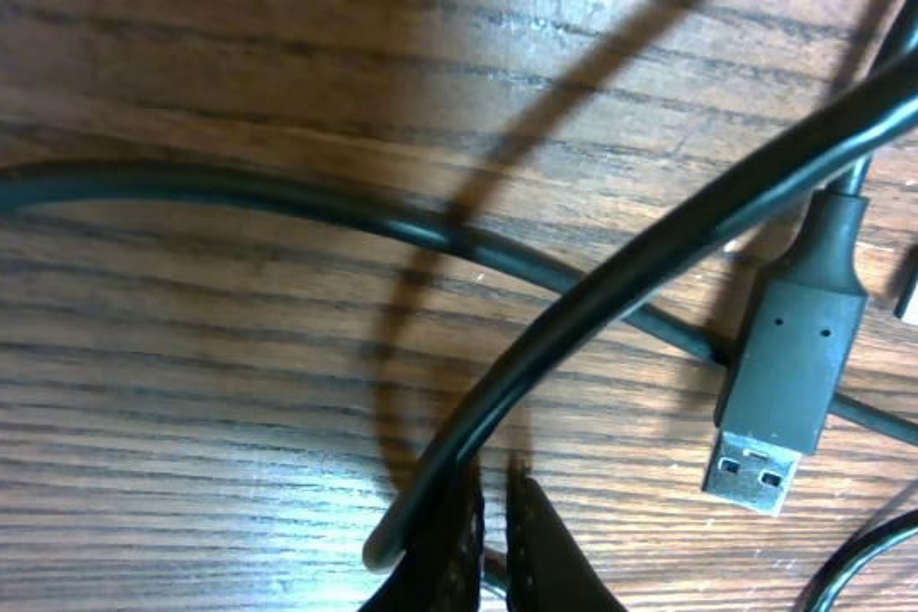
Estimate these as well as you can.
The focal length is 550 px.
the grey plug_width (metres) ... 0.016
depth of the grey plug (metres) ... 0.085
